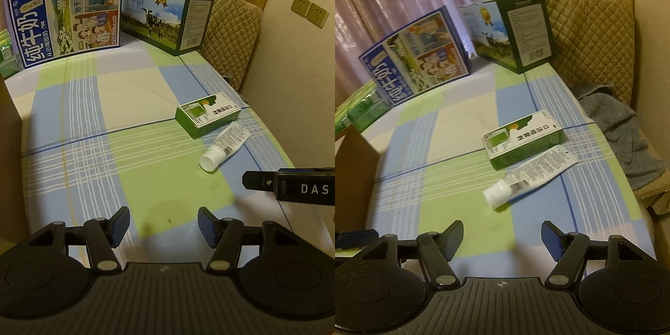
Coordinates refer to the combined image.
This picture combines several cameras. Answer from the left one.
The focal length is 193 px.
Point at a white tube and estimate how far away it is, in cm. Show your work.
Position in the image: (224, 146)
Opposite edges: (214, 139), (231, 155)
Size in pixels = √((231 - 214)² + (155 - 139)²) = 23 px
True size ≈ 3.8 cm
Depth = focal length · true size / size in pixels = 193 · 3.8 / 23 = 31.9 cm
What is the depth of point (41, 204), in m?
0.225
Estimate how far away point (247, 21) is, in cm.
58.2
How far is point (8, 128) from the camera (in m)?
0.213
